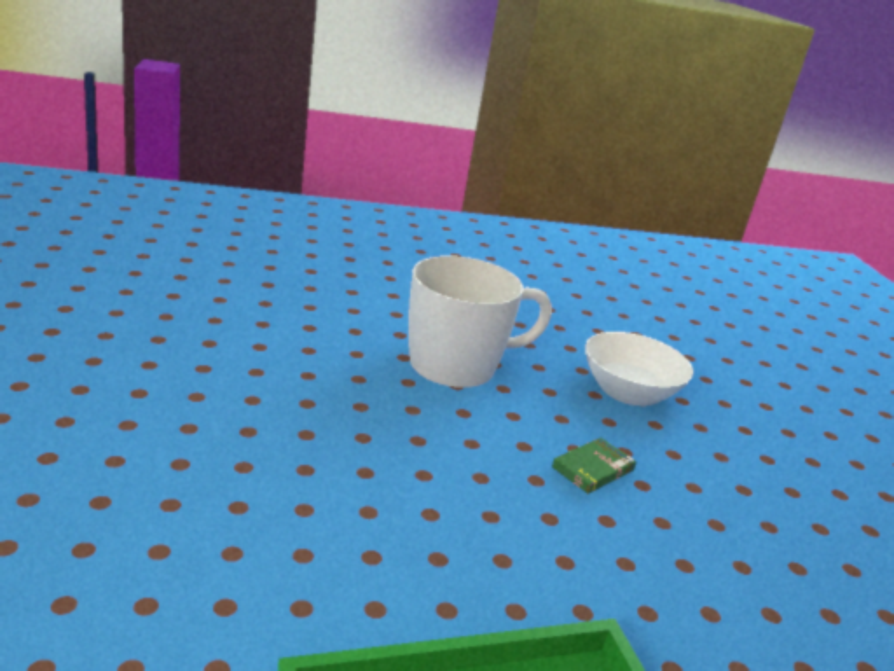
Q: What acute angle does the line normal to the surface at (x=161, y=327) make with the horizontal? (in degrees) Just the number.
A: 90
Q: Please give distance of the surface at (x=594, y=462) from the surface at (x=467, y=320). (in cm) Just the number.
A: 14.4
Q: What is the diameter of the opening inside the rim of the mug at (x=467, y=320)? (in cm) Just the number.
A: 8.9
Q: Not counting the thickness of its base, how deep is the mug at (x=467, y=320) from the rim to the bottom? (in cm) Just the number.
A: 7.8
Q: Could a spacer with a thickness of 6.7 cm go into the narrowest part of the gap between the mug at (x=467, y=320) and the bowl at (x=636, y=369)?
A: No
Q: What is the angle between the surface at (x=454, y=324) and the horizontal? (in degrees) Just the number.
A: 87
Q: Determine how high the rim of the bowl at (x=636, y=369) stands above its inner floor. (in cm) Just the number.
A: 2.4
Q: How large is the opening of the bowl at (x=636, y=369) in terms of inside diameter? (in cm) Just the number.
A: 9.0
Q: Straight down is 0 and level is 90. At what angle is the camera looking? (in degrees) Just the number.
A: 63
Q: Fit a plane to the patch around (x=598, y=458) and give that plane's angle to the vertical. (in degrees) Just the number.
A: 90
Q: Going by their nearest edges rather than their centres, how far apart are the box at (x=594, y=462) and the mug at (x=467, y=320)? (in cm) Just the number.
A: 10.6
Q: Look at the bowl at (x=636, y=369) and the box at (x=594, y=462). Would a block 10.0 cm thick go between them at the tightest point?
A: No
